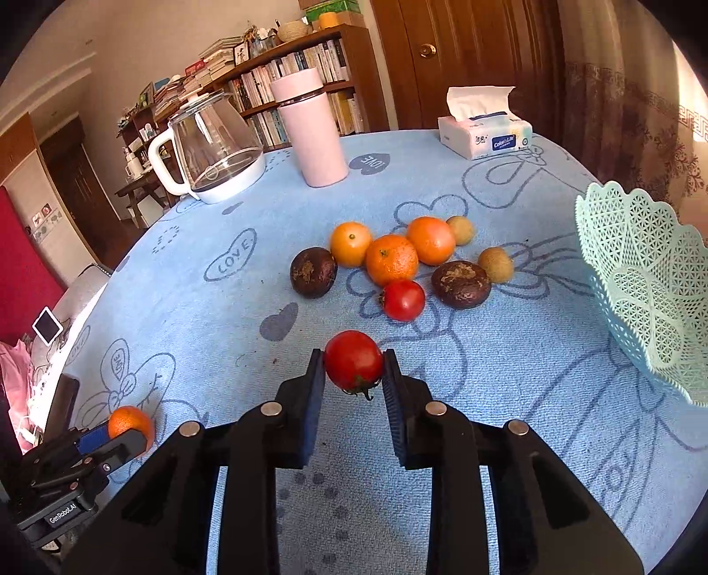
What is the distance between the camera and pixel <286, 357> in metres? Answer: 0.187 m from the camera.
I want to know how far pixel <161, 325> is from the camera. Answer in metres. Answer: Somewhere near 0.239 m.
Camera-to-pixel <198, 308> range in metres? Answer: Estimated at 0.243 m.
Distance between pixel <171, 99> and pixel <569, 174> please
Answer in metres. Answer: 2.032 m
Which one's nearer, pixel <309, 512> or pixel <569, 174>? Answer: Pixel <309, 512> is the nearer one.
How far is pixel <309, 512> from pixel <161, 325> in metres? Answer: Around 0.238 m, point to point.
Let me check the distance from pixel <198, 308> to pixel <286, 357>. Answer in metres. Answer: approx 0.125 m
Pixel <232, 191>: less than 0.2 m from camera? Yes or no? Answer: No.
